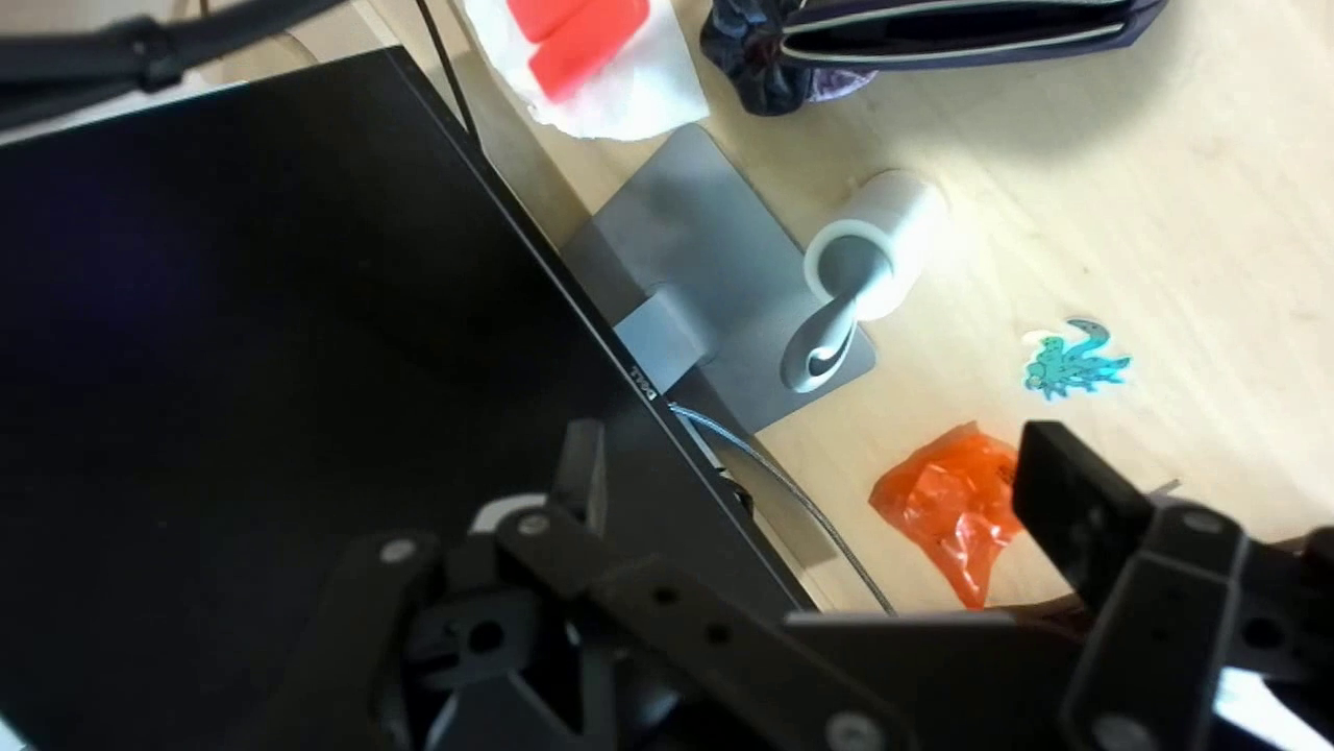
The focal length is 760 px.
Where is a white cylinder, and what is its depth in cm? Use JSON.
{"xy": [891, 215], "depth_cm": 46.8}
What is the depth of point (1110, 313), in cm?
51.2
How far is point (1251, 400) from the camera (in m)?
0.499
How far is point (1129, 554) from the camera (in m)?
0.125
